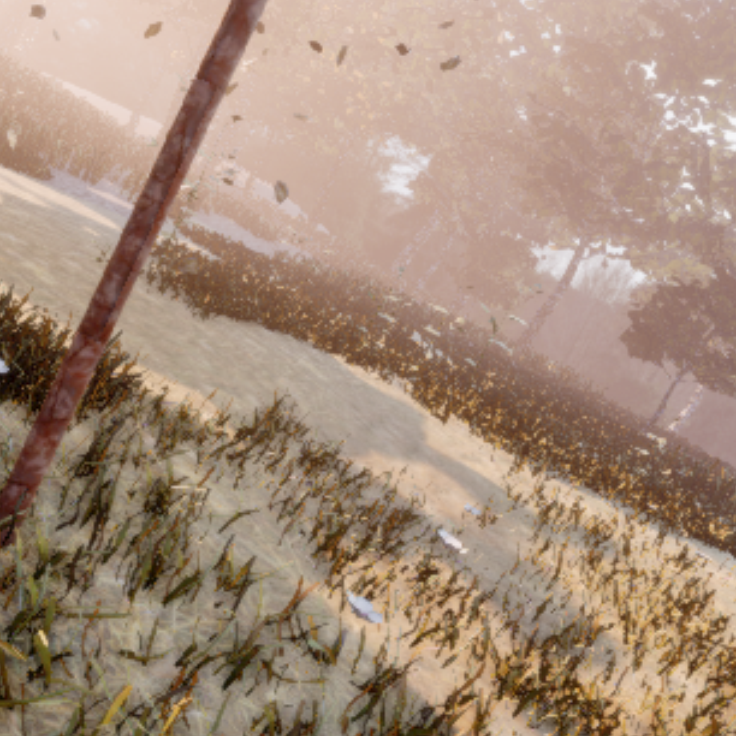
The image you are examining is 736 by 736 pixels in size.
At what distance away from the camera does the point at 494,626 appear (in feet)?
26.0

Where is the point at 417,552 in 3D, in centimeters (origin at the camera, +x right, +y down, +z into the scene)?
(41, 177, 801)

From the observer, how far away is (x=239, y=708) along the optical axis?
3753 mm

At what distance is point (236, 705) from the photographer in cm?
376

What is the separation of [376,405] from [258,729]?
9.50 metres

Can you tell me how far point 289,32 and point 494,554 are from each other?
43.7 meters

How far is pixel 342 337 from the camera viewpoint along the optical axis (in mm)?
16125

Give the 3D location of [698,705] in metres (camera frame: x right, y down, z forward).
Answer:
(3.04, 3.16, 8.36)

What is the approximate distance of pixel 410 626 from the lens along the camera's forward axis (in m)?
6.41

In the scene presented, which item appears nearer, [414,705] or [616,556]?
[414,705]

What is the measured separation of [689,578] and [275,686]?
382 inches

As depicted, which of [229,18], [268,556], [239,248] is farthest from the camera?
[239,248]

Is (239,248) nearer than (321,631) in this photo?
No

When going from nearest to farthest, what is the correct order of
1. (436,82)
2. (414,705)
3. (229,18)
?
(229,18)
(414,705)
(436,82)

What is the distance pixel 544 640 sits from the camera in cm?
766

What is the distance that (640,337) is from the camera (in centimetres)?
4047

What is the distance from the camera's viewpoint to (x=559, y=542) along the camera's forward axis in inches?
451

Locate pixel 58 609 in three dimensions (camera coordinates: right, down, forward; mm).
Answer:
(-1344, 1033, 3264)

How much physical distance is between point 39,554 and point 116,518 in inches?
35.8

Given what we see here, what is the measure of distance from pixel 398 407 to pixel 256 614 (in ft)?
29.8

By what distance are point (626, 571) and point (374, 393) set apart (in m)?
4.73

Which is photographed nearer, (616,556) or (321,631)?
(321,631)

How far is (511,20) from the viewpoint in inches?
2696
